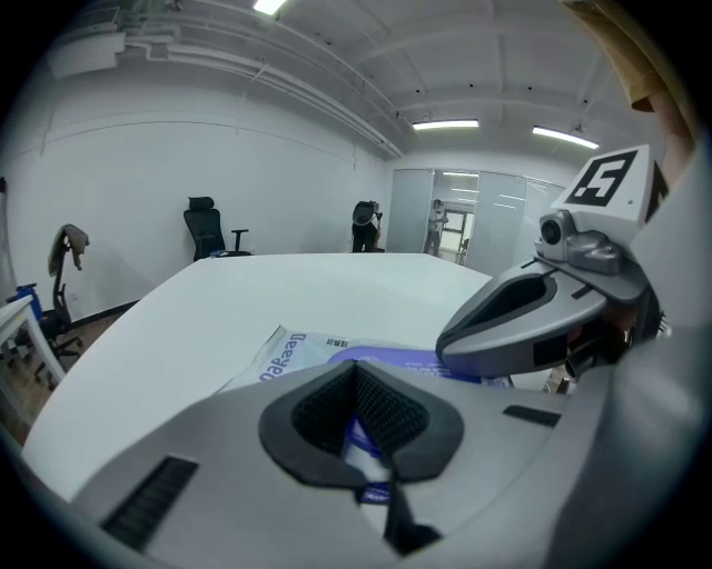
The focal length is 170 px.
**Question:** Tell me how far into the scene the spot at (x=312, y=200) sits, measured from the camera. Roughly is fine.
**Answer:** 275 cm

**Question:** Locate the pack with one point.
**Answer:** (x=293, y=352)

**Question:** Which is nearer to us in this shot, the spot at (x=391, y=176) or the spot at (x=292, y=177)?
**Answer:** the spot at (x=292, y=177)

